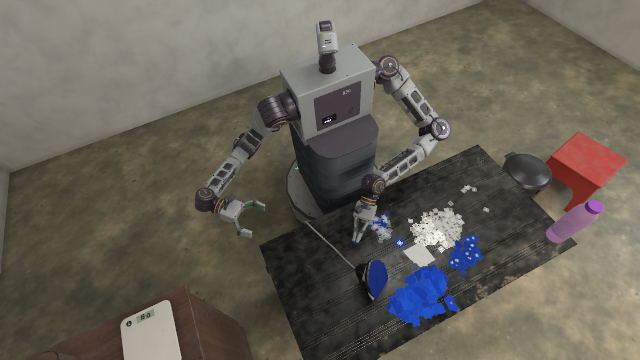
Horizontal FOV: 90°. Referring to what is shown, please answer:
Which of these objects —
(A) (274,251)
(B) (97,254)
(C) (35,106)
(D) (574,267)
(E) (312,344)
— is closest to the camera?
(E) (312,344)

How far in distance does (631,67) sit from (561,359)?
2.560 metres

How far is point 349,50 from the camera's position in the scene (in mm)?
1313

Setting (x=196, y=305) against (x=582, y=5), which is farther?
(x=582, y=5)

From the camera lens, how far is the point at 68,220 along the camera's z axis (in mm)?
2246

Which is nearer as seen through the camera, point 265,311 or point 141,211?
point 265,311

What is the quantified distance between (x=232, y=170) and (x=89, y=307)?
4.491 feet

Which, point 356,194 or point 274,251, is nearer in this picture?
point 274,251

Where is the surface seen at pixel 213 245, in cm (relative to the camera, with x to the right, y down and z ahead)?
(-68.9, 42.4, 207.1)

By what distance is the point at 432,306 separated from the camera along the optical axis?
1224mm

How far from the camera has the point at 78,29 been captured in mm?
2008

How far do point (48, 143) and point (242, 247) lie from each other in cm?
180.7

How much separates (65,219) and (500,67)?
3639 millimetres

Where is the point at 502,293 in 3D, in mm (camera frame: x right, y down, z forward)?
(1025, 638, 1797)

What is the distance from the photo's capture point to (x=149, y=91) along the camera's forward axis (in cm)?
251.5

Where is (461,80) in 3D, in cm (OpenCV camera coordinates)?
(121.3, -85.3, 274.2)

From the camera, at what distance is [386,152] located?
2.382m

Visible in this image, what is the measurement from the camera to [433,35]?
3105mm

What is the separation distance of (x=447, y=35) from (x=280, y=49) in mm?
1632

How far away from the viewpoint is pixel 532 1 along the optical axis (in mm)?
3229

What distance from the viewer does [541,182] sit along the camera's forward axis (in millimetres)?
1736

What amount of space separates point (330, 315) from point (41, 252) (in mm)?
2091

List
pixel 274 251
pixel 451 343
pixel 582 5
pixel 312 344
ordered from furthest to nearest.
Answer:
pixel 582 5, pixel 451 343, pixel 274 251, pixel 312 344
